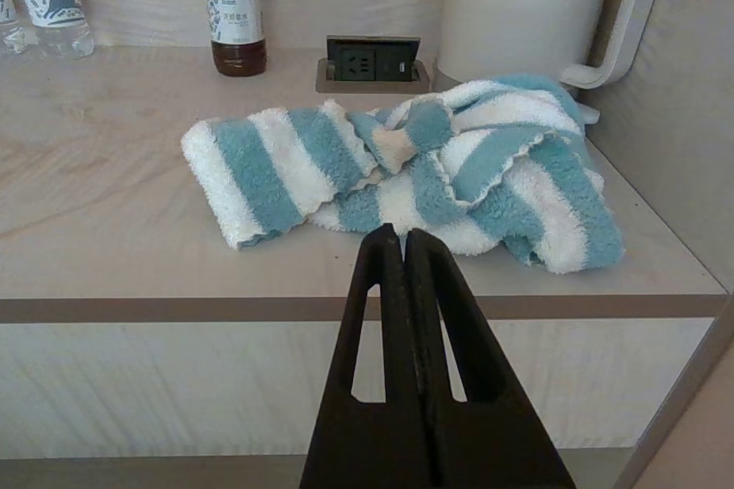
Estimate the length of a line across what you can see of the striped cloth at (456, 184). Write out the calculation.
Physical span ~ 26.8 cm
Opposite edges: (217, 216), (592, 167)
Span in the image = sqrt((592 - 217)**2 + (216 - 167)**2) = 378 px
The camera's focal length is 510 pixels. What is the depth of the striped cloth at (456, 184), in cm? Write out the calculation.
Depth = focal length * physical span / span in the image = 510 * 26.8 / 378 = 36.2 cm
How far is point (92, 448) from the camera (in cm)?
43.3
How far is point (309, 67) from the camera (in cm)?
69.9
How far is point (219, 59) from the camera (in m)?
0.662
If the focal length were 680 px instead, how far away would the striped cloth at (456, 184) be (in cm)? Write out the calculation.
Depth = focal length * physical span / span in the image = 680 * 26.8 / 378 = 48.2 cm
